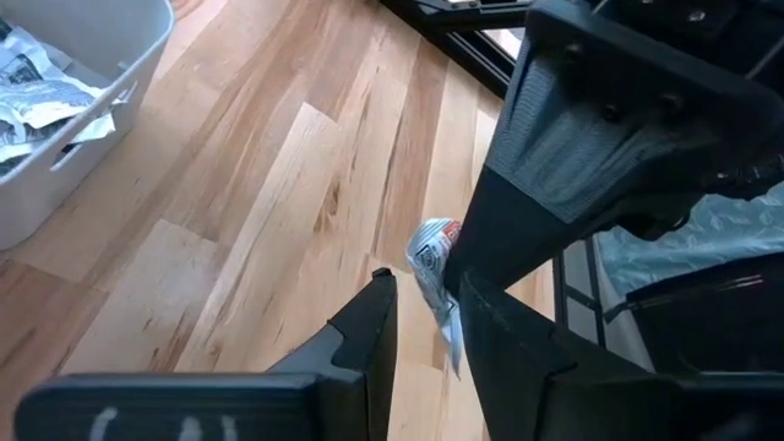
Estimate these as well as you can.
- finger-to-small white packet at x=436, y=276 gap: 11 mm
